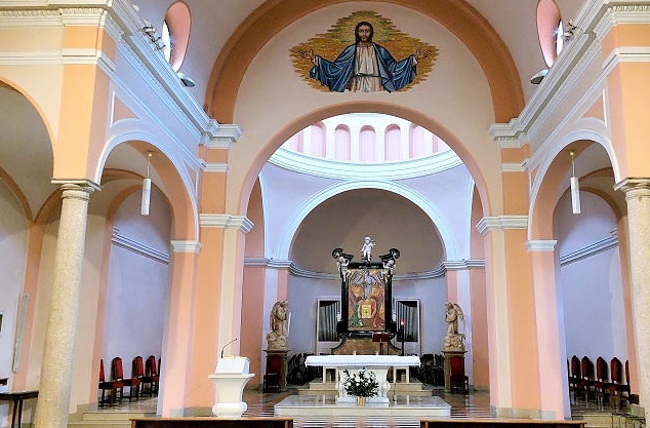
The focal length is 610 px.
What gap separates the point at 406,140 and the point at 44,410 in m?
15.0

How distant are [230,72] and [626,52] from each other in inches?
304

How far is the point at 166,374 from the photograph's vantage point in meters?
10.9

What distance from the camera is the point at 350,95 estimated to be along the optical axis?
12558 millimetres

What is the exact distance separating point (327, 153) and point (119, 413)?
34.4ft

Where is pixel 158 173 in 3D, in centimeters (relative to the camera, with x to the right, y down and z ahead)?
(-286, -69, 1071)

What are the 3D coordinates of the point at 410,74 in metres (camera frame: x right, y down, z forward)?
(1.76, -2.86, 12.50)

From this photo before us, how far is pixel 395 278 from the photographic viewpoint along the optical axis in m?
21.2

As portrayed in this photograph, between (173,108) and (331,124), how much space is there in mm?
10282

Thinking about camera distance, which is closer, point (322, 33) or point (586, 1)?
point (586, 1)

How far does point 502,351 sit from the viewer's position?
1113cm

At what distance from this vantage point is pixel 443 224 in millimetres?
18853

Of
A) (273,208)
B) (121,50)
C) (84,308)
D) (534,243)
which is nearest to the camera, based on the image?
(121,50)

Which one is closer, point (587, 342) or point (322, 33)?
point (322, 33)

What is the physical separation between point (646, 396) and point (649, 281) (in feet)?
4.12

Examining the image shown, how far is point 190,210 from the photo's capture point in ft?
37.5

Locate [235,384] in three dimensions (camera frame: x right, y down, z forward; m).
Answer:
(-1.38, 2.63, 9.54)

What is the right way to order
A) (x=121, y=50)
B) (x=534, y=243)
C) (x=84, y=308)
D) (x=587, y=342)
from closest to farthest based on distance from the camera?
(x=121, y=50) → (x=534, y=243) → (x=84, y=308) → (x=587, y=342)

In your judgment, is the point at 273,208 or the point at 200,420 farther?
the point at 273,208

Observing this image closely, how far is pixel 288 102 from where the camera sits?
41.3 ft

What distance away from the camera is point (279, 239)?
1883cm

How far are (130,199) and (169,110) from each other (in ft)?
17.4

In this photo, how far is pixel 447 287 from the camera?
18408mm
